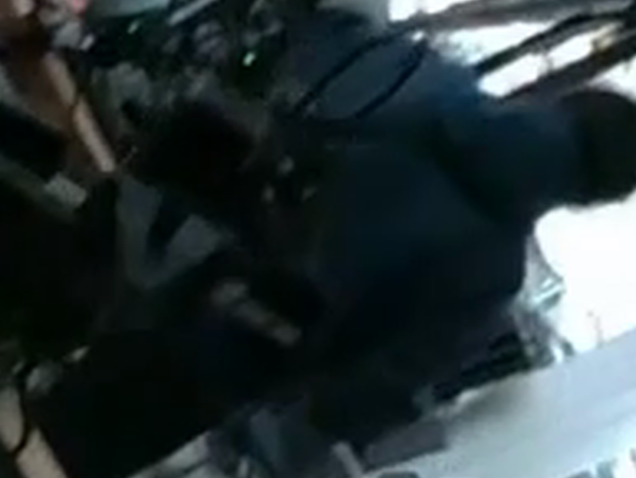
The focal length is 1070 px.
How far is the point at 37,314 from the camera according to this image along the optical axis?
0.675 m

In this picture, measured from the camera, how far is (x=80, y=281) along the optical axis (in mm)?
517

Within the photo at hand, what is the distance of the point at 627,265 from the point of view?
17.757 feet

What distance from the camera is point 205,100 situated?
0.536m

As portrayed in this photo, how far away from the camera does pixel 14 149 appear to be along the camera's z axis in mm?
519

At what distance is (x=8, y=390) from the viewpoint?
80.0cm

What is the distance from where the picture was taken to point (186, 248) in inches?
20.69
